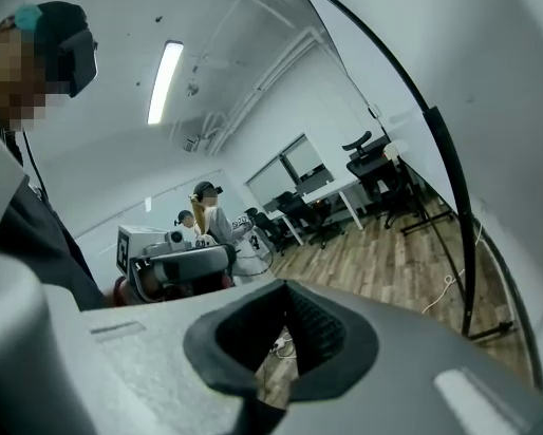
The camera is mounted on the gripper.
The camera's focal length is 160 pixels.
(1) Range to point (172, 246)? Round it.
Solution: 24 cm.
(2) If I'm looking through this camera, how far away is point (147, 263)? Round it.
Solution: 18 cm.
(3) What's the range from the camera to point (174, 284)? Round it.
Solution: 18 cm.
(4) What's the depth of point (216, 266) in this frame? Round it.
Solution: 17 cm.
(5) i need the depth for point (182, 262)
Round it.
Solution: 17 cm.
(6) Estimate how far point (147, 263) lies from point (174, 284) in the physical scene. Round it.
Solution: 5 cm.
